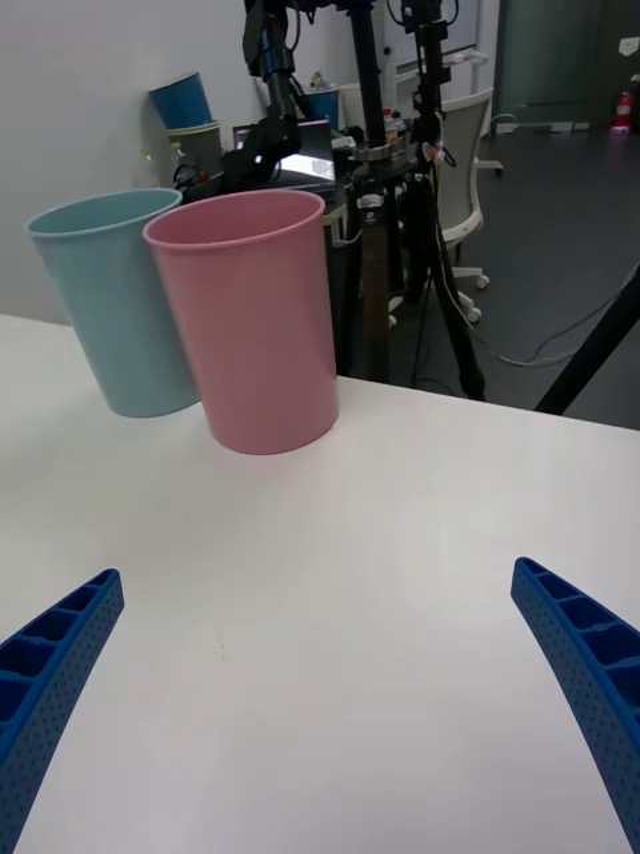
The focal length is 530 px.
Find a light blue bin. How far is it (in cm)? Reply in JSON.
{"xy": [110, 286], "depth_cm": 52.2}
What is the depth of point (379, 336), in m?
0.928
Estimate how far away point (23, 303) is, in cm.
165.0
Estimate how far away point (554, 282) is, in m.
2.742
